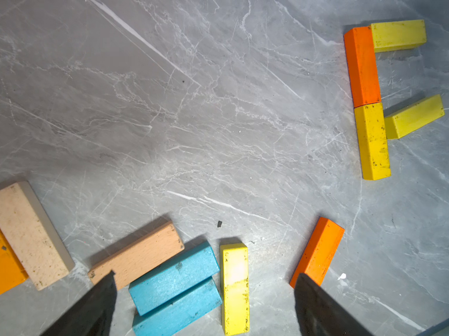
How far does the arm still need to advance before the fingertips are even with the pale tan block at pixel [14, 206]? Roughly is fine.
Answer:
Around 8 centimetres
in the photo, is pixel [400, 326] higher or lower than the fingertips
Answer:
Lower
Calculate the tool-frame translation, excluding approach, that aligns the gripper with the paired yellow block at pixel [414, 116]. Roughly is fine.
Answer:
Right: 28 centimetres, then up: 3 centimetres
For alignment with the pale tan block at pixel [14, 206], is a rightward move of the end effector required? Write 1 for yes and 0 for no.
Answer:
0
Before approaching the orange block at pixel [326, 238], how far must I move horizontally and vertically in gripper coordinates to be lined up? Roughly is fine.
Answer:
Right: 14 centimetres, then down: 9 centimetres
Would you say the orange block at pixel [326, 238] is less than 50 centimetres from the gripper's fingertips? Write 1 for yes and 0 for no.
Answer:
1
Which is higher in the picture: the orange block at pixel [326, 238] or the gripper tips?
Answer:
The orange block at pixel [326, 238]
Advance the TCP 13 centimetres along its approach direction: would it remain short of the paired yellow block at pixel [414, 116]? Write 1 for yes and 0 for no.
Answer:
1
